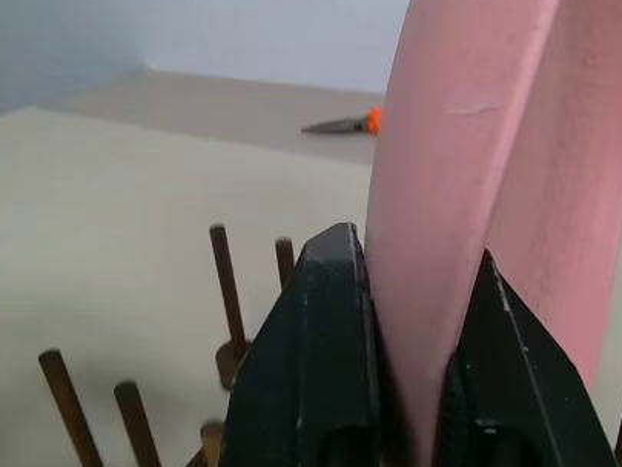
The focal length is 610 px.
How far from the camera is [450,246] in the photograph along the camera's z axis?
0.200 ft

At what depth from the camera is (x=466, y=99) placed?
60 millimetres

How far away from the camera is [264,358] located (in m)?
0.063

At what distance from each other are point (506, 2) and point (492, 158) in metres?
0.016

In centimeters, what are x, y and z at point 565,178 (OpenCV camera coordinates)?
(7.5, -1.6, 17.7)

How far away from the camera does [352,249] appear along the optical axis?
0.077m

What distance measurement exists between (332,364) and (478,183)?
23mm

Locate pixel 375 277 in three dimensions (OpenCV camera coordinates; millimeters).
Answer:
(7, 5, 70)

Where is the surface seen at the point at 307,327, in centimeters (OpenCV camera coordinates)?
(0.0, 1.0, 6.4)

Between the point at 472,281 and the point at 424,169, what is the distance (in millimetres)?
13

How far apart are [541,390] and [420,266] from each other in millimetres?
17

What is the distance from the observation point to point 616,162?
7.39 inches

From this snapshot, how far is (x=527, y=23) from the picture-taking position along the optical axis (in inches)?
2.28

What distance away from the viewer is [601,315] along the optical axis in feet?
0.658

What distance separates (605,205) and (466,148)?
152mm

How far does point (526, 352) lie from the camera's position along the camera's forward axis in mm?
63

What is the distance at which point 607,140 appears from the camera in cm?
18.3

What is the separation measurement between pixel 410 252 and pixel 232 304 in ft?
0.780
